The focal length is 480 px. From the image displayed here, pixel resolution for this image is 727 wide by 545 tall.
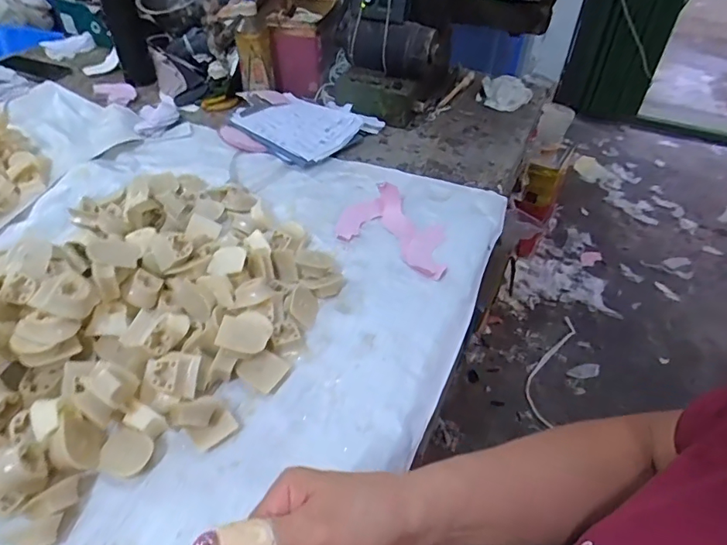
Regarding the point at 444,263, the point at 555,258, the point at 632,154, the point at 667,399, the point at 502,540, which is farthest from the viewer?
the point at 632,154

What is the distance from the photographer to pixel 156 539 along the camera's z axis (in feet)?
1.321

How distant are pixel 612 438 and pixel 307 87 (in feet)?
2.971

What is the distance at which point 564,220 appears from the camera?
1.825 meters

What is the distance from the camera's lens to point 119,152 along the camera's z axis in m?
0.808

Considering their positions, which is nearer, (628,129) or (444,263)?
(444,263)

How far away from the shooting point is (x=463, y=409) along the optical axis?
4.118 ft

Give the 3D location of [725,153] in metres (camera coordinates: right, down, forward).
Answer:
(1.689, -0.555, 2.234)

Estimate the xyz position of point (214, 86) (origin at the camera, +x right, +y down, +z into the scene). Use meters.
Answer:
(-0.310, -0.388, 0.997)

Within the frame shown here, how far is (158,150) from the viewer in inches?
32.74

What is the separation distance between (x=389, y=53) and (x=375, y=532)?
2.676ft

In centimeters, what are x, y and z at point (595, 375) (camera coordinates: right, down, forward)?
(65.5, 29.1, 134.8)

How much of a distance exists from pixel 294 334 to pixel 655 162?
7.264ft

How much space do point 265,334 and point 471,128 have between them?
61.8 cm

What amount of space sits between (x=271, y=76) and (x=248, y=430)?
28.87 inches

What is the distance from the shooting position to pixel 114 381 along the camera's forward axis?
42.0cm

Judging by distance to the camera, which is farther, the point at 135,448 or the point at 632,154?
the point at 632,154

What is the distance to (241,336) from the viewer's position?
49.7 cm

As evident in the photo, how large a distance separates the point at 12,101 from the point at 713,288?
1.993 m

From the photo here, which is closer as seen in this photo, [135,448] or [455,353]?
[135,448]

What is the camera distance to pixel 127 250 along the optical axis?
55.1 cm

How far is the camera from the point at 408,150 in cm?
84.5

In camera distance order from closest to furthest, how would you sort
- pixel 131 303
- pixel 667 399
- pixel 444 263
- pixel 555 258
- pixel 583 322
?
pixel 131 303
pixel 444 263
pixel 667 399
pixel 583 322
pixel 555 258
